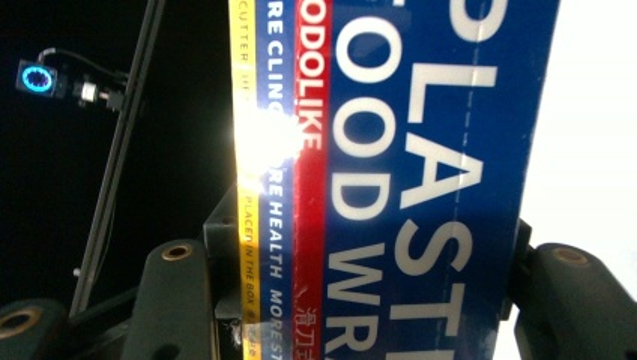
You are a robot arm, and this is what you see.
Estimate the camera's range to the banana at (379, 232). Banana not visible
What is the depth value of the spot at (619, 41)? 25.0 cm
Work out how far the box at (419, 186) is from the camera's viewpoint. 6.7 cm
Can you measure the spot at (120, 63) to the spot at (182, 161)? 31.1 cm
